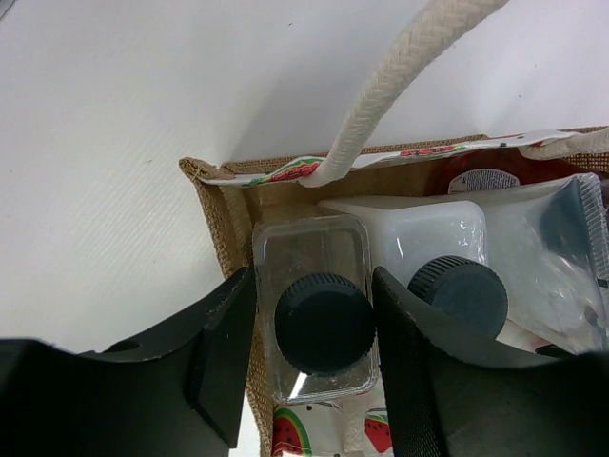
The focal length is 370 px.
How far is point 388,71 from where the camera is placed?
81 mm

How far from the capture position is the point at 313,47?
28.7 centimetres

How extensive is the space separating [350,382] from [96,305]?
226 mm

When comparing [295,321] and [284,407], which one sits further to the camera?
[284,407]

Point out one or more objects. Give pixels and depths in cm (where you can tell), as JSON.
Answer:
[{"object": "silvery-grey pouch", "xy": [552, 239], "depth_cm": 13.0}, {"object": "clear bottle", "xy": [306, 250]}, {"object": "white bottle", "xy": [456, 292], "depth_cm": 13.0}, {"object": "rope handle", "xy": [400, 75]}]

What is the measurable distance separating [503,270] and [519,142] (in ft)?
0.174

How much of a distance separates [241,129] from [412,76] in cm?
22.4

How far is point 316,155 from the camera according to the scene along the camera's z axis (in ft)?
0.965

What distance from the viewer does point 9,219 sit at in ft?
0.893

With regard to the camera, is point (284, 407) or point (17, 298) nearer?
point (284, 407)

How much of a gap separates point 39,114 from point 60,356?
0.299 m

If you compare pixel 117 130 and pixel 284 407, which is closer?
pixel 284 407

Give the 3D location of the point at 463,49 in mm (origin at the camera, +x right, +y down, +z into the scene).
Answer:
(127, -147, 303)

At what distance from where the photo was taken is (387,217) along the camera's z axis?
0.147 metres

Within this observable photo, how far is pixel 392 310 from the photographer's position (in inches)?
4.23

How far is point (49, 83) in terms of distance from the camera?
0.266 metres

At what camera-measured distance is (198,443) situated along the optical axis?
79 millimetres

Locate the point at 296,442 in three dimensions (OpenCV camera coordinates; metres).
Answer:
(-0.006, 0.097, 0.167)
